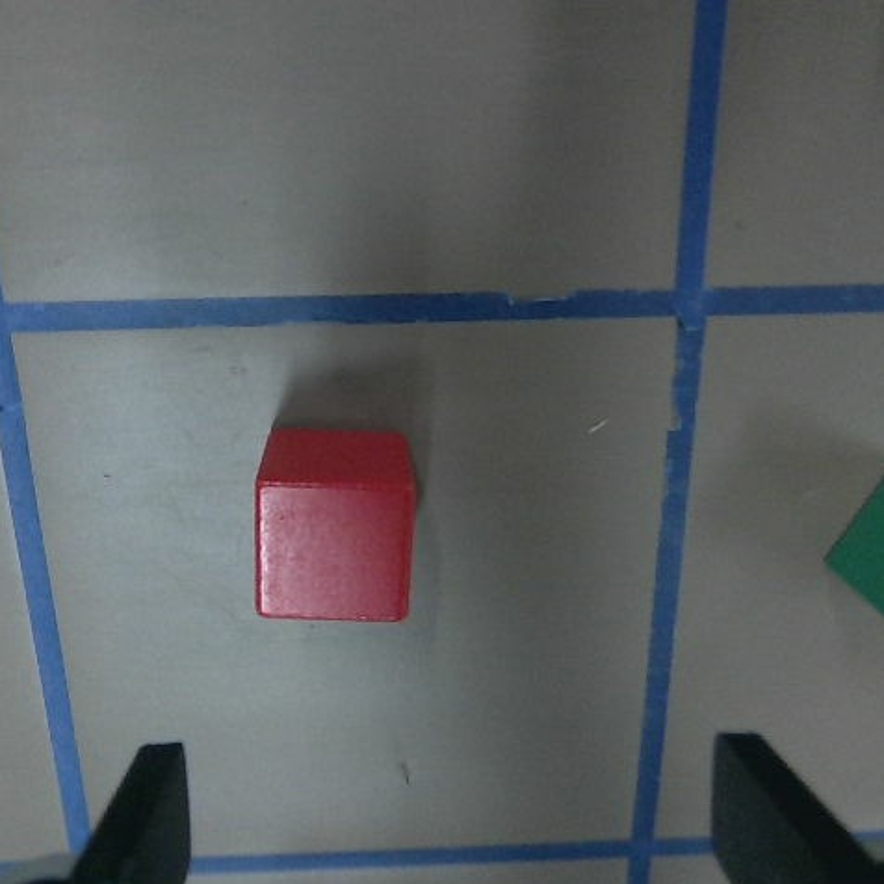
Prompt: What move in the gripper's own frame would carry the fingertips to the red block?
Response: Left 2.5 cm; up 3.3 cm; forward 10.4 cm

